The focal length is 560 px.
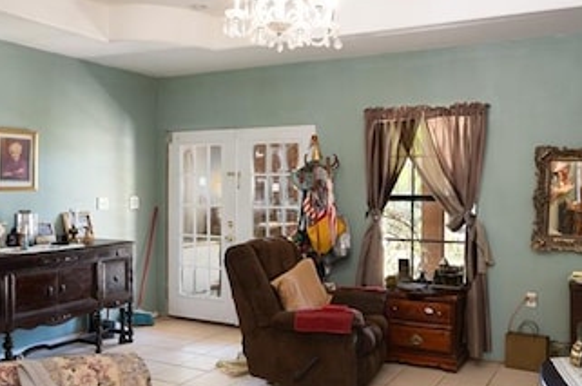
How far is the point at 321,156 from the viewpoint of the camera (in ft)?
17.3

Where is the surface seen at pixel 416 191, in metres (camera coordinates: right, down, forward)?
(1.13, -0.02, 4.92)

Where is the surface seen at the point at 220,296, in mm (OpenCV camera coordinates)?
(-734, 1107, 6064)

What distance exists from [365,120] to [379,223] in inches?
37.7

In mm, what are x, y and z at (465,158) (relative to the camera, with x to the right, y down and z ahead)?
(1473, -289, 4570)

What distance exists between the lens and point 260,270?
4.08 meters

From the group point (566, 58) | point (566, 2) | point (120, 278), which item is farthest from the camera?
point (120, 278)

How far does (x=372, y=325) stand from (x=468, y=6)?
244 centimetres

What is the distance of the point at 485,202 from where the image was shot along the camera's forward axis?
457cm

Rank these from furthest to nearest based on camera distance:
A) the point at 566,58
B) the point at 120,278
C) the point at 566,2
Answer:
the point at 120,278 > the point at 566,58 > the point at 566,2

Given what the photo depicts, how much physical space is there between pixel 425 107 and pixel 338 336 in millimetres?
2150

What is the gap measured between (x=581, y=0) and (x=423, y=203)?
208 cm

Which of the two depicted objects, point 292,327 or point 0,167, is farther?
point 0,167

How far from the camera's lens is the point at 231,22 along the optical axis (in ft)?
9.86

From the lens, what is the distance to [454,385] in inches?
159

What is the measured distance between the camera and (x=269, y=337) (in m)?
4.04

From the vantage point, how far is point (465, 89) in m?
4.62

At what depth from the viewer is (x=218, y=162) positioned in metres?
6.08

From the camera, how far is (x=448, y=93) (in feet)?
15.4

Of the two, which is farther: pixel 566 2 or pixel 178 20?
pixel 178 20

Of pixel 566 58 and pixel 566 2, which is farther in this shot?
pixel 566 58

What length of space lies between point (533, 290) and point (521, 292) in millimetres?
101

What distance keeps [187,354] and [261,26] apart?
3.21m
